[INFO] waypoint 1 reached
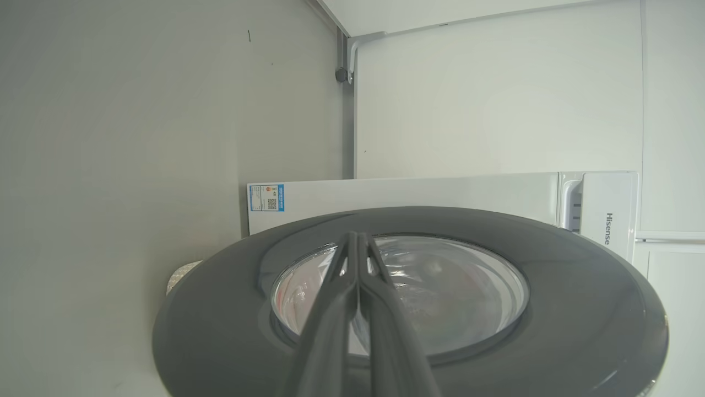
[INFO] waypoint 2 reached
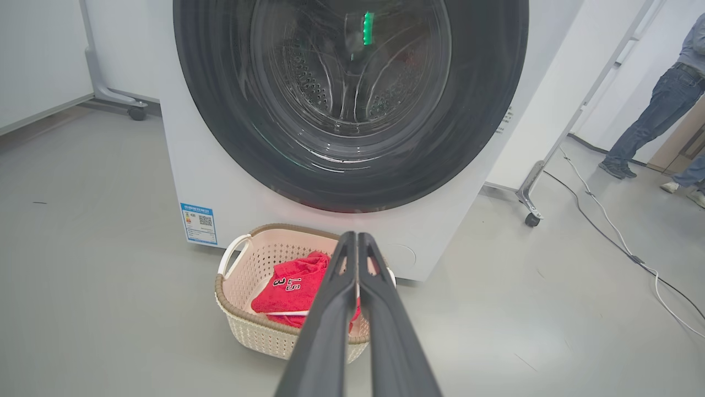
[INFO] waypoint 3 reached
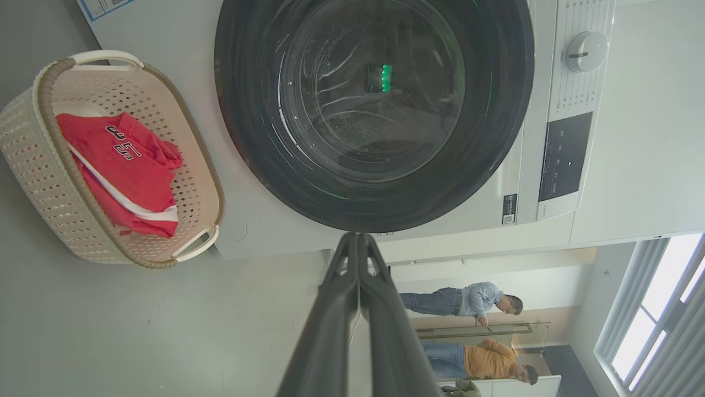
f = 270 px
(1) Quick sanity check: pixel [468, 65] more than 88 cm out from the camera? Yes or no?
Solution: no
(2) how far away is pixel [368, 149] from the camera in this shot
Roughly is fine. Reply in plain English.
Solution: Measured from the camera, pixel [368, 149] is 50 cm away.
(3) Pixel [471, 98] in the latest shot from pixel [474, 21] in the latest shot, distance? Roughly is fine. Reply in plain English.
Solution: Measured in 3D, the distance from pixel [471, 98] in the latest shot to pixel [474, 21] in the latest shot is 10 cm.
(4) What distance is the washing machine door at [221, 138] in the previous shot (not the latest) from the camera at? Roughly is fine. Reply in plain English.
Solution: The scene depth at the washing machine door at [221, 138] in the previous shot (not the latest) is 44 cm.
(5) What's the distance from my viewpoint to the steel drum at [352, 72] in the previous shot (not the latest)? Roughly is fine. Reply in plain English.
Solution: By my estimate, the steel drum at [352, 72] in the previous shot (not the latest) is 44 cm from the camera.
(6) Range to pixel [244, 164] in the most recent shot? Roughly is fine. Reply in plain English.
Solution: Looking through the camera, pixel [244, 164] in the most recent shot is about 52 cm away.
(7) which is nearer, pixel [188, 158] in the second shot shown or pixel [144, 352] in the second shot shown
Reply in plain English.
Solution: Depth-wise, of pixel [188, 158] in the second shot shown and pixel [144, 352] in the second shot shown, the nearer is pixel [144, 352] in the second shot shown.
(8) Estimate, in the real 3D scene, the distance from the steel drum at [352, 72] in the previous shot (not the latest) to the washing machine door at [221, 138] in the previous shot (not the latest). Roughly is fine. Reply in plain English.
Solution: Taking depth into account, the steel drum at [352, 72] in the previous shot (not the latest) and the washing machine door at [221, 138] in the previous shot (not the latest) are 25 cm apart.
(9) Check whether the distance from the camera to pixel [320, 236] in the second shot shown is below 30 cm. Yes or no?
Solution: no
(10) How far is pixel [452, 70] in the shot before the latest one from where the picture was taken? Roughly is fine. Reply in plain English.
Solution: Pixel [452, 70] in the shot before the latest one is at a depth of 39 cm.
